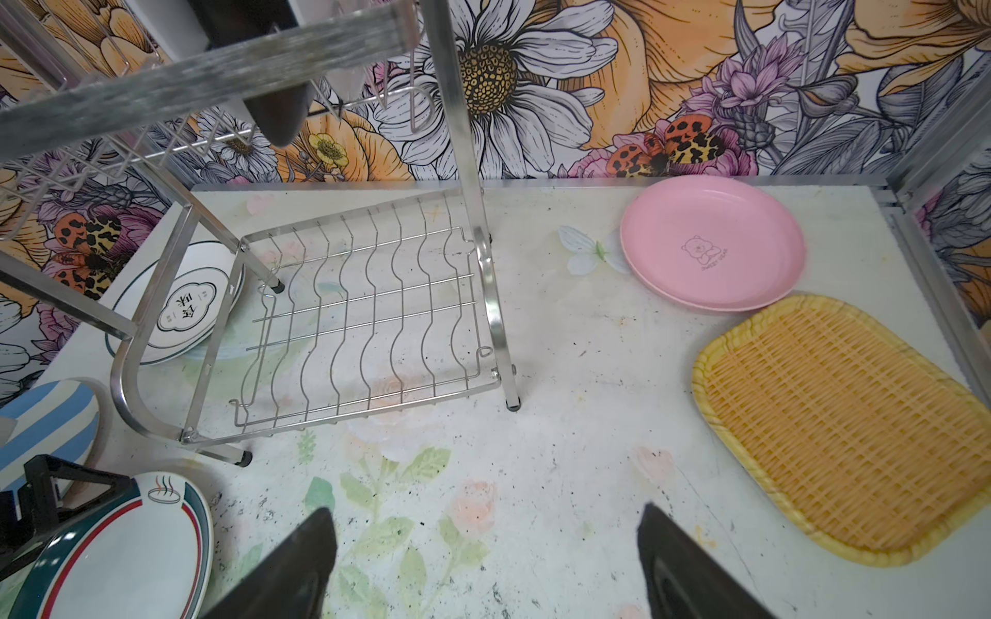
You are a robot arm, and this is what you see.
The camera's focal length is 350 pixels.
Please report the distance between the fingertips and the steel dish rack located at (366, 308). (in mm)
Estimated at 410mm.
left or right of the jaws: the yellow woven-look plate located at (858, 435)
Looks like right.
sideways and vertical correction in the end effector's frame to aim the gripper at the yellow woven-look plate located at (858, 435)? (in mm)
Go 333mm to the right and 129mm down.
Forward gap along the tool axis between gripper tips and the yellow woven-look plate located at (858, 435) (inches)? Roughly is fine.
It's 7in.
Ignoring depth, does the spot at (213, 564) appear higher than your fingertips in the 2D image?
No.
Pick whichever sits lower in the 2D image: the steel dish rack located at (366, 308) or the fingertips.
The fingertips are lower in the 2D image.
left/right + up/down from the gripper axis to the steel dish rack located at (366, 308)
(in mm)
Go 155mm to the left and 100mm down.
